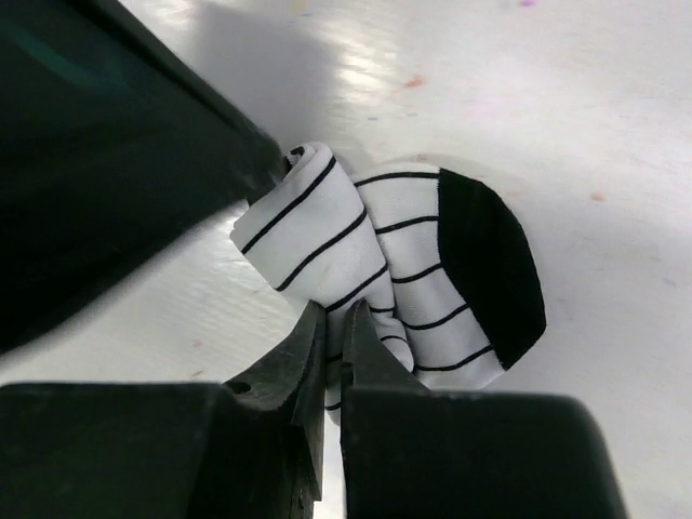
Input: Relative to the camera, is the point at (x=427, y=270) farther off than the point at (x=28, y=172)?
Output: Yes
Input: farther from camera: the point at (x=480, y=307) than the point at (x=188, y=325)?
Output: No
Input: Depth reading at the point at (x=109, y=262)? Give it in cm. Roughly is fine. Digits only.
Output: 8
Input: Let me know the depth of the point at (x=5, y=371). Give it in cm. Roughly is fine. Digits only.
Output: 20
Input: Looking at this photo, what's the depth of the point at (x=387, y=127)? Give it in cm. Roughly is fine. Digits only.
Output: 15
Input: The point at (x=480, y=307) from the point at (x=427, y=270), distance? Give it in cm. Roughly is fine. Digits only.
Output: 2
